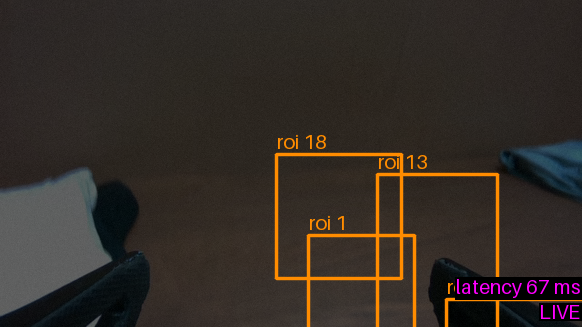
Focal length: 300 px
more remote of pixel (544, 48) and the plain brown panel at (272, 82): Pixel (544, 48)
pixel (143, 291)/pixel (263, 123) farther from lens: Pixel (263, 123)
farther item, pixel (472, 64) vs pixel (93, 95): Pixel (472, 64)
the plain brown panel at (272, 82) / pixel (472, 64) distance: 43.5 centimetres
